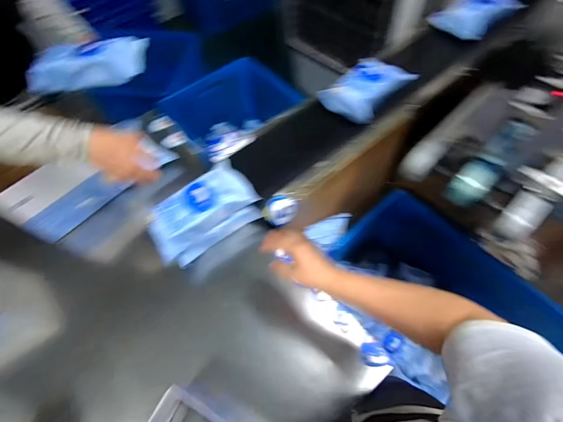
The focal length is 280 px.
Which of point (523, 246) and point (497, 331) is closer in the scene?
point (497, 331)

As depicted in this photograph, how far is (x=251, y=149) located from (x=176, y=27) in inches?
84.07

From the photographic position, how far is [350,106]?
0.774m

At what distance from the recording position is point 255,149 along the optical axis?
31.95 inches

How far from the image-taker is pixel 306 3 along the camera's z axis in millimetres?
1288

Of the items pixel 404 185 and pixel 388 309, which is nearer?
pixel 388 309

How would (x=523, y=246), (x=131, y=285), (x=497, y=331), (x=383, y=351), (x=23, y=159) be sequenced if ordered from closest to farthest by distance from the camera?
(x=497, y=331), (x=23, y=159), (x=383, y=351), (x=131, y=285), (x=523, y=246)

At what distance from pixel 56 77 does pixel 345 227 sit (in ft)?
2.733

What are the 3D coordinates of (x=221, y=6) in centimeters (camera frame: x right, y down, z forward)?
(-49.7, -170.6, 235.3)

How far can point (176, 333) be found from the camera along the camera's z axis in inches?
26.20

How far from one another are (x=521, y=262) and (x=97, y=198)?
1.794m

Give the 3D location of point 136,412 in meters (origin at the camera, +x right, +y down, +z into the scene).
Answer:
(-0.355, 0.494, 0.692)

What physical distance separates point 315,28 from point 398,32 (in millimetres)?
430

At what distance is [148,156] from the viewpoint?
1.924 feet

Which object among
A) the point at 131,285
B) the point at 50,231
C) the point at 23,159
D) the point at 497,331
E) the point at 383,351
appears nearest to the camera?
the point at 497,331

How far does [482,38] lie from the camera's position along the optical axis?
3.075 feet

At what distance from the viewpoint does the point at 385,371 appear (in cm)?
60.7

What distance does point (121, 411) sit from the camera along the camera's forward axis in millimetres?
673

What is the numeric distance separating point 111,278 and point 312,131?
0.722 metres

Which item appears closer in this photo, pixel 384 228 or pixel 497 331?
pixel 497 331

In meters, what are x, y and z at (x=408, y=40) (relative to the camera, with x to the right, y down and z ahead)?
(0.478, -0.641, 1.062)

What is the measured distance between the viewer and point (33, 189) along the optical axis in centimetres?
66.2

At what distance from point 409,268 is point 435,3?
97.7 centimetres
